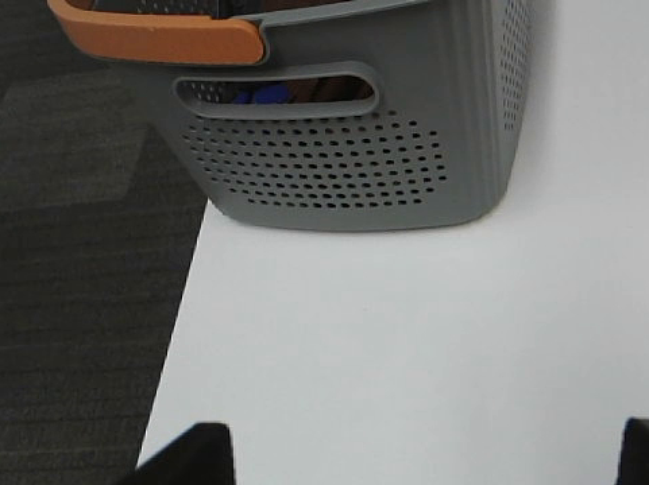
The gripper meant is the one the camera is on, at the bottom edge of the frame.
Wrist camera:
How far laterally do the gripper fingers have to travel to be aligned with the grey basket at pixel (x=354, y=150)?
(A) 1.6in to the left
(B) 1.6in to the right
(A)
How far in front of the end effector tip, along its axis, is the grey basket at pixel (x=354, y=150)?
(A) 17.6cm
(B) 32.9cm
(B)
